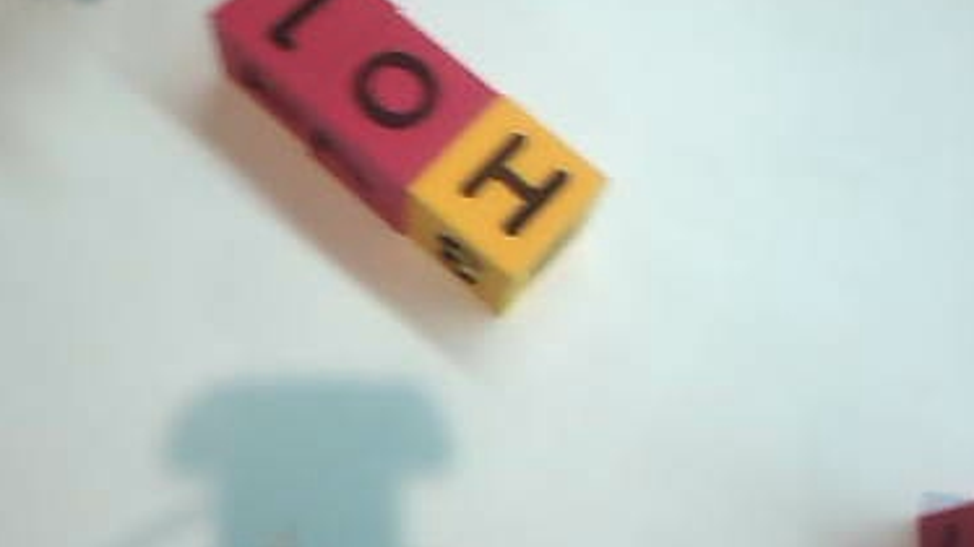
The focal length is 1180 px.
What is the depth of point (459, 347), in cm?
43.6
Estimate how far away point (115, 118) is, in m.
0.47
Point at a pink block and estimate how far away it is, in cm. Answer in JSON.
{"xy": [316, 45], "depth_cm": 40.7}
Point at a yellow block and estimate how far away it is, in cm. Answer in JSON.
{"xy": [509, 188], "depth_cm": 38.9}
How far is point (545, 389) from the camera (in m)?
0.43
